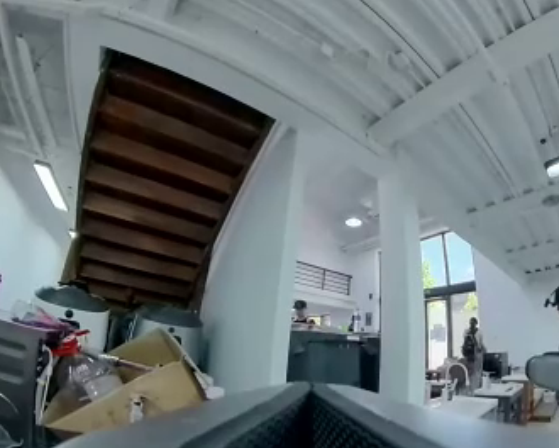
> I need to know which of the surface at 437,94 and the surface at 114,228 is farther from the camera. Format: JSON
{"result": "surface at 114,228"}
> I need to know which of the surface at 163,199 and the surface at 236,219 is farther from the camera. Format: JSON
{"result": "surface at 236,219"}
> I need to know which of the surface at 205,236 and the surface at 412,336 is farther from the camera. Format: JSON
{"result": "surface at 205,236"}
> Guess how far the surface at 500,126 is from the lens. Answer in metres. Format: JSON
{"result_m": 1.65}
